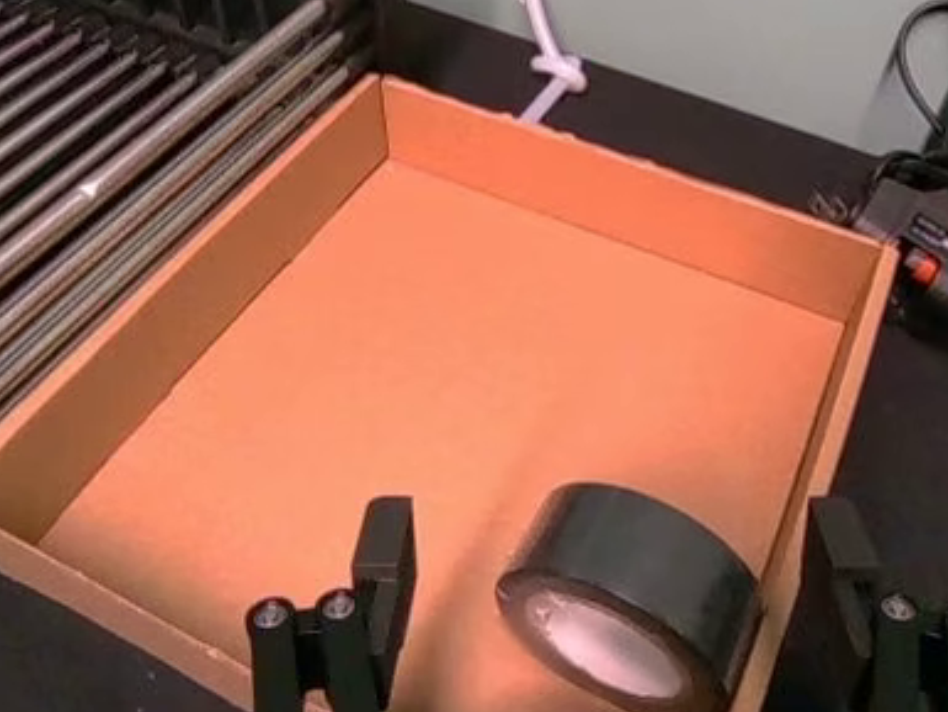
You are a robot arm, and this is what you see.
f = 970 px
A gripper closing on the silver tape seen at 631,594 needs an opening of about 0.05 metres.
